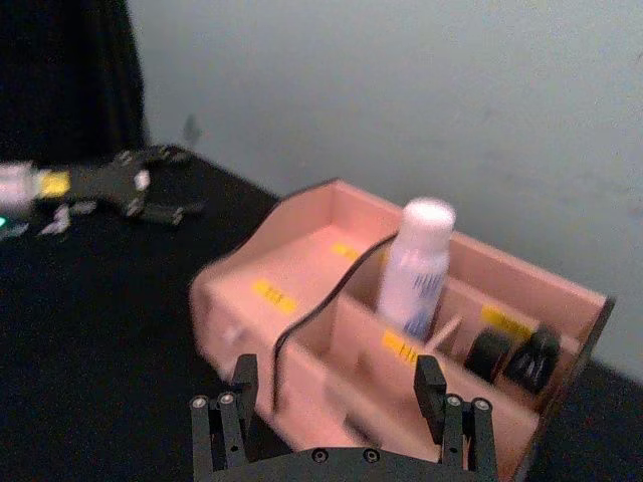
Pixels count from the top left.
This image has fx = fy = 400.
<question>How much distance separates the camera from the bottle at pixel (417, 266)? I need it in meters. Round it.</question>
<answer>About 0.27 m</answer>
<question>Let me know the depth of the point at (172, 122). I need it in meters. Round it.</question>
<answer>About 0.89 m</answer>
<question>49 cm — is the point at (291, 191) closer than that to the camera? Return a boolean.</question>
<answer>False</answer>
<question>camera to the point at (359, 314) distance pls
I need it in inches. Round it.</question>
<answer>About 12 in</answer>
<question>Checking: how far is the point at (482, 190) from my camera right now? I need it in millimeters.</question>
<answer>About 450 mm</answer>
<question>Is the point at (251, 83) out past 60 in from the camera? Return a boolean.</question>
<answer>False</answer>
